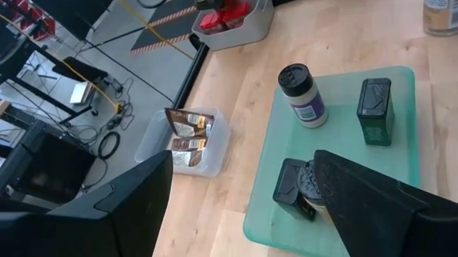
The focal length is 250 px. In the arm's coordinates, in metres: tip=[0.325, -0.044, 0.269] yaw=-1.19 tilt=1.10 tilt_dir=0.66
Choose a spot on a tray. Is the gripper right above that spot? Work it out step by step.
Tray: pixel (340, 133)
Where the gripper would land: below the picture
Offset right in the picture ≈ 0.053 m
Offset up in the picture ≈ 0.175 m
Picture right, in the arm's axes = (cos(yaw), sin(yaw)) = (cos(-1.19), sin(-1.19)) = (0.372, -0.928)
Picture up, in the arm's axes = (-sin(yaw), cos(yaw)) = (0.928, 0.372)
Move = offset right × picture right + offset up × picture up = 0.053 × (0.372, -0.928) + 0.175 × (0.928, 0.372) = (0.182, 0.016) m
Goal = tip + move = (0.325, -0.044) + (0.182, 0.016) = (0.507, -0.028) m
Distance to move = √(0.182² + 0.016²) = 0.183 m
Lined up (within 0.02 m)? 0.183 ≥ 0.02, so no
